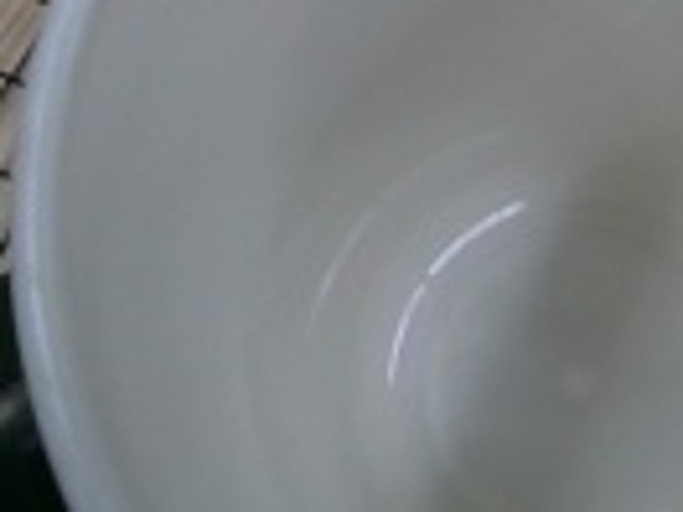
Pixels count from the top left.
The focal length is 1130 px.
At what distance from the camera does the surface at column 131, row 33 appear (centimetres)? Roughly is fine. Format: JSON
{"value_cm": 6}
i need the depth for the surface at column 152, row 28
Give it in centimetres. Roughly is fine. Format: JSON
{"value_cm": 6}
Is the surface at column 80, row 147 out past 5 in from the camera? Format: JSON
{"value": false}
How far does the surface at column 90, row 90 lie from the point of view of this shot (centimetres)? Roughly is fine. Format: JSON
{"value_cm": 6}
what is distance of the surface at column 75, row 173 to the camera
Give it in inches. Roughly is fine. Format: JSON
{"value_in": 2}
